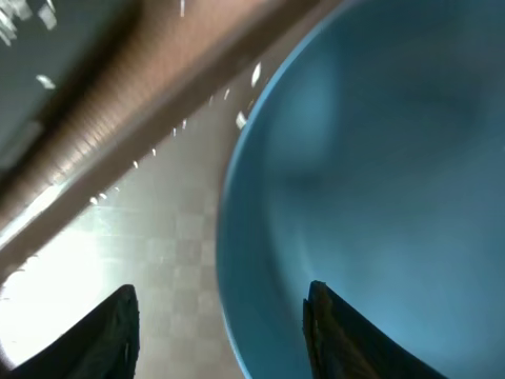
Ignoring sideways offset, the blue dish at (388,201) is ahead of the fingertips along the tool axis by 3.0 in.
From the hand's current position, the blue dish at (388,201) is to the right.
